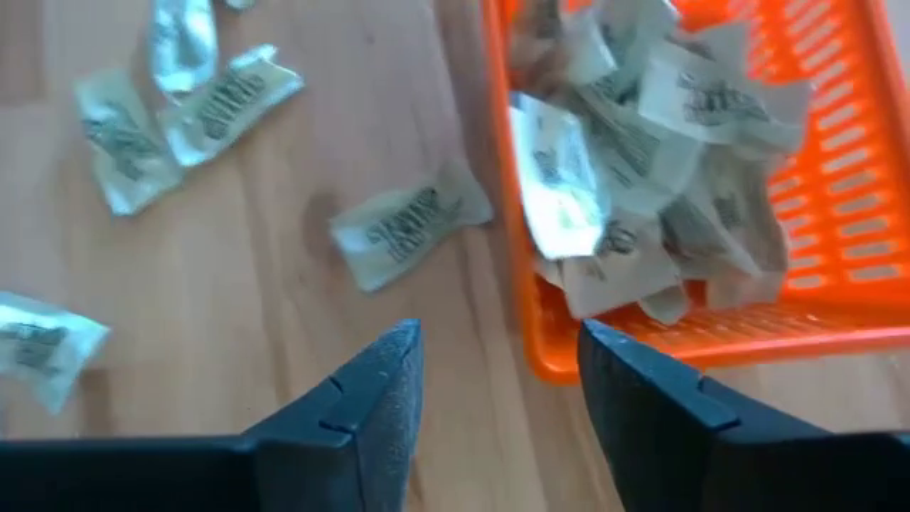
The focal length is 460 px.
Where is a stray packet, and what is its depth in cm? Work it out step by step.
Pixel: (51, 339)
Opposite edges: (21, 378), (57, 307)
Size in pixels = sqrt((57 - 21)^2 + (378 - 307)^2) = 80 px
Actual size: about 3.2 cm
Distance from the camera = focal length * actual size / size in pixels = 460 * 3.2 / 80 = 18.4 cm
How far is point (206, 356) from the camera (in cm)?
18.9
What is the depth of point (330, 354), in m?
0.185
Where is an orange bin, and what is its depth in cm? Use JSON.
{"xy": [839, 313], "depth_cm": 14.2}
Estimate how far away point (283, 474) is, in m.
0.041
